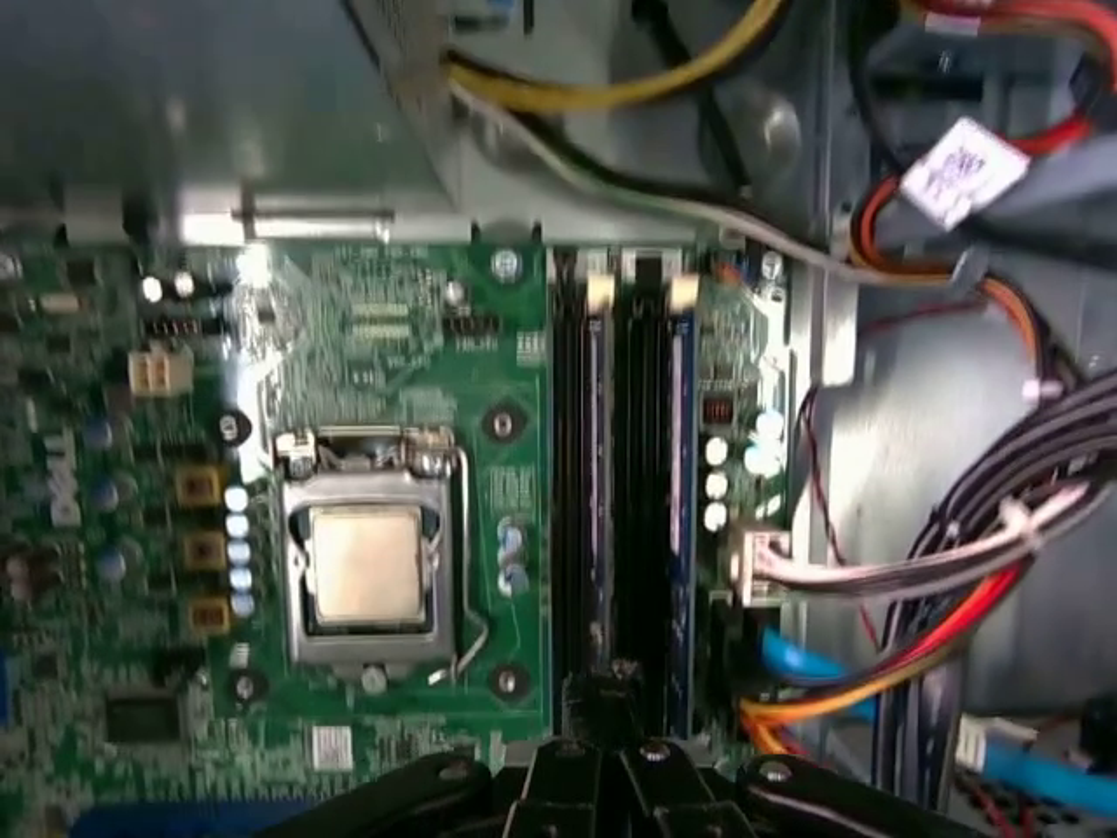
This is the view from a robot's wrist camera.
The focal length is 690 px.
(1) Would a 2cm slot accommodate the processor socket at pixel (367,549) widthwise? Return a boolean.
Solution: false
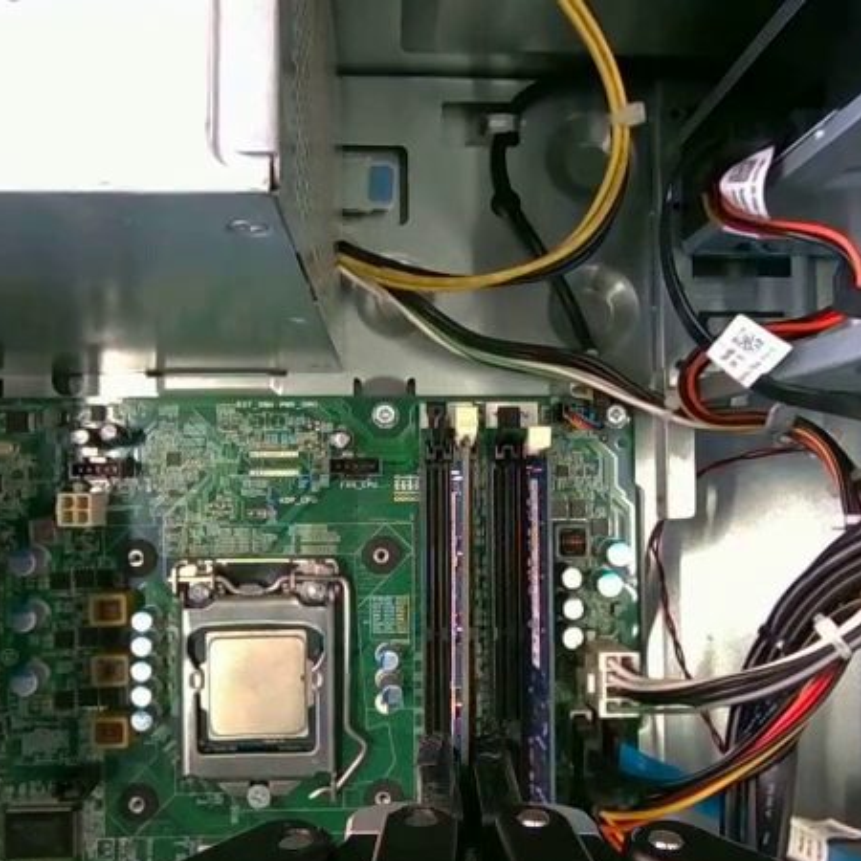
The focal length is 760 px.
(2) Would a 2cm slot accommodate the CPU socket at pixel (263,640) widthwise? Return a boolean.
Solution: false
